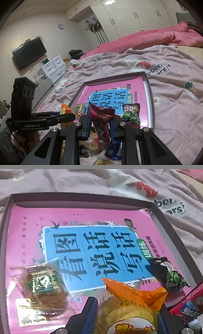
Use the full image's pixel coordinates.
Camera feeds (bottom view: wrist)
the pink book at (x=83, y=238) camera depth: 10.0 inches
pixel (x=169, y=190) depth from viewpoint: 18.7 inches
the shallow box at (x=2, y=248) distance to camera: 7.3 inches
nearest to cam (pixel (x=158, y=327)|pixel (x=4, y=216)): Pixel (x=158, y=327)
